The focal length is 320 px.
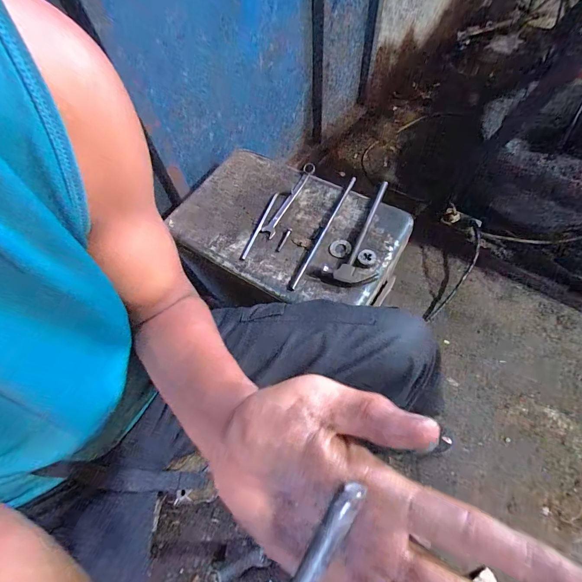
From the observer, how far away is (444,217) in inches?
42.36

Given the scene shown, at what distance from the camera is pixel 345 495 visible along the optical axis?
14.7 centimetres

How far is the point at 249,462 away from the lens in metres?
0.168

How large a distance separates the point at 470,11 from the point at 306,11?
1.280m

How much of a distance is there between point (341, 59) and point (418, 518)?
1.324m

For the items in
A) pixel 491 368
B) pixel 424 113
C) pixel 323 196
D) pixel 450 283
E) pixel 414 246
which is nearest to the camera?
pixel 323 196

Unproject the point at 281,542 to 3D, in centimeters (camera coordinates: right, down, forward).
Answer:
(-0.5, 13.5, 17.0)

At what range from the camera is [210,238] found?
0.700 metres

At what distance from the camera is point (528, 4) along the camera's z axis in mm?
1615

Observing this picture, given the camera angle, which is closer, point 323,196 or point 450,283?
point 323,196

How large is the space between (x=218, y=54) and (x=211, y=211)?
36.4cm

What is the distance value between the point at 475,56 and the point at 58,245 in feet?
6.246

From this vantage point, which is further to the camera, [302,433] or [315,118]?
[315,118]

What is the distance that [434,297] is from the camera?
0.999 metres

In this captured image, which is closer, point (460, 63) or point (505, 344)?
point (505, 344)

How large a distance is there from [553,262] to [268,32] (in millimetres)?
1053

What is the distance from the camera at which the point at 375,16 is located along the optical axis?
3.761 ft

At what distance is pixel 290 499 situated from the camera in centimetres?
16.6

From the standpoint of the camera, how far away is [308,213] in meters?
0.722

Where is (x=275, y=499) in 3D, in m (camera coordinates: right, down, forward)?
(-0.008, 0.110, 0.169)

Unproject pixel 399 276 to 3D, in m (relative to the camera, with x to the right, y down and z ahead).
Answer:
(0.362, -0.047, 1.061)

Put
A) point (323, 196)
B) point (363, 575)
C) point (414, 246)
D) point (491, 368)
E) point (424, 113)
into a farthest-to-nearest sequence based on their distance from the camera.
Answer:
point (424, 113) → point (414, 246) → point (491, 368) → point (323, 196) → point (363, 575)

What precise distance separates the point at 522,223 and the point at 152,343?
115.5 centimetres
